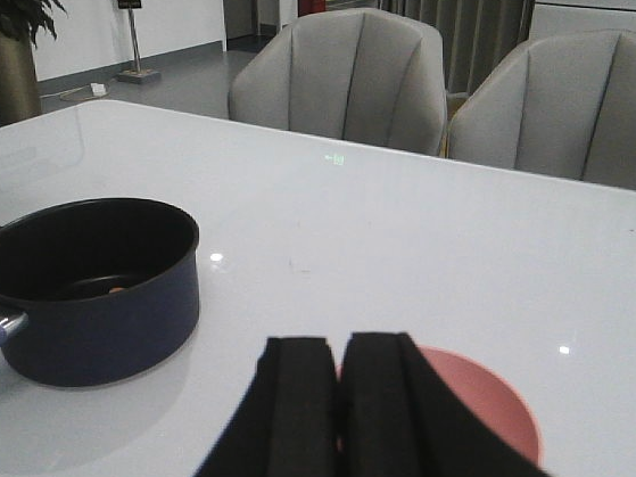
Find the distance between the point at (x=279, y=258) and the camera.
Roughly 60.9 cm.
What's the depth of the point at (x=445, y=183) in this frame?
Roughly 79.5 cm.
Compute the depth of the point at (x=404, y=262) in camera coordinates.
Roughly 60.8 cm.
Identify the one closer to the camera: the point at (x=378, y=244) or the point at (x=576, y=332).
The point at (x=576, y=332).
